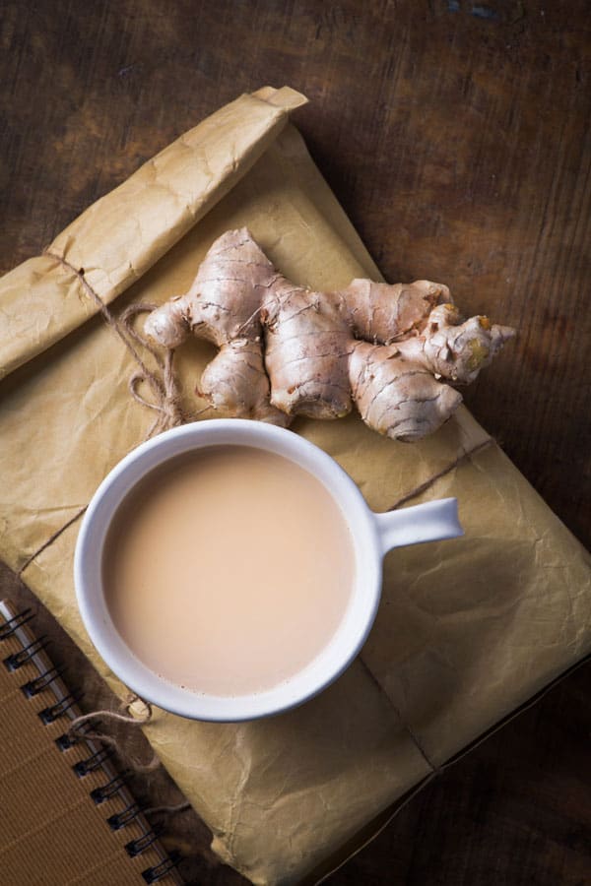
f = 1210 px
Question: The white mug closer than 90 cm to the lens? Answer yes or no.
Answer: Yes.

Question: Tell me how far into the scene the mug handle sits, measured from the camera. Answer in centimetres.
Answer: 37.0

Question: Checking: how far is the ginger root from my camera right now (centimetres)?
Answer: 41.1

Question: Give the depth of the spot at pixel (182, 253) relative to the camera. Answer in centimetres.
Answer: 42.9

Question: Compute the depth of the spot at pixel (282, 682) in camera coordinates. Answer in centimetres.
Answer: 39.4

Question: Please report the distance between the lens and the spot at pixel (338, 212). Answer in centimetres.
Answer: 45.8

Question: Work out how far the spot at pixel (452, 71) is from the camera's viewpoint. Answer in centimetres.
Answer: 46.6

